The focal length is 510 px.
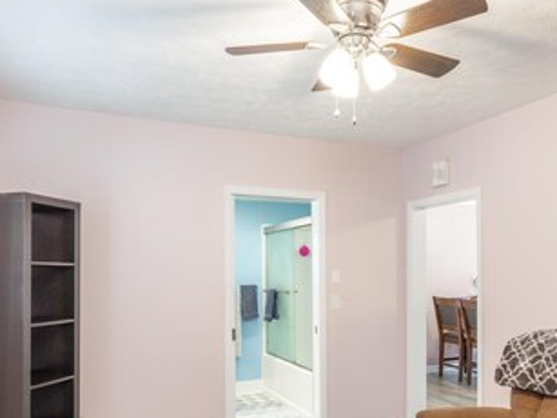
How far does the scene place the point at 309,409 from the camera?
15.7 ft

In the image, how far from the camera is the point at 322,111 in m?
3.60

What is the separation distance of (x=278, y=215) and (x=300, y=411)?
240cm

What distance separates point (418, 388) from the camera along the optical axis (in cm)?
440

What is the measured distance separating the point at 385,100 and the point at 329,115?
0.46m

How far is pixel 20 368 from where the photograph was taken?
2.85 meters

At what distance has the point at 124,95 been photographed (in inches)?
132

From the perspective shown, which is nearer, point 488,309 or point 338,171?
point 488,309

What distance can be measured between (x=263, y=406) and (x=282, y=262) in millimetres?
1575

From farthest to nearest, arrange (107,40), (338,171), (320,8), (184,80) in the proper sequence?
(338,171)
(184,80)
(107,40)
(320,8)

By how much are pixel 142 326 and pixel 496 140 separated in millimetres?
2867

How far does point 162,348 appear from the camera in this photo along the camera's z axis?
144 inches

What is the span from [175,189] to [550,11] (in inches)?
102

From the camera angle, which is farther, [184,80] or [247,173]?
[247,173]

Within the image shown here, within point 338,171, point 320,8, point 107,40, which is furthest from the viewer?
point 338,171

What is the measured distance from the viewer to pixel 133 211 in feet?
12.2

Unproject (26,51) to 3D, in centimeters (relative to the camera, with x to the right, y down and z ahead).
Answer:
(-128, -78, 276)

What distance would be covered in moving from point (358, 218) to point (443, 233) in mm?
3191

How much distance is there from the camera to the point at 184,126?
392cm

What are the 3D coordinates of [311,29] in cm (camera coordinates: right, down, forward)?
(16, -80, 246)

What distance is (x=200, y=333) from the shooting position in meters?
3.78

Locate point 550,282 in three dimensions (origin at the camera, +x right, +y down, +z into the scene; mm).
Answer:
(1724, 472, 3110)

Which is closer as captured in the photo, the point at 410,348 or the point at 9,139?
the point at 9,139
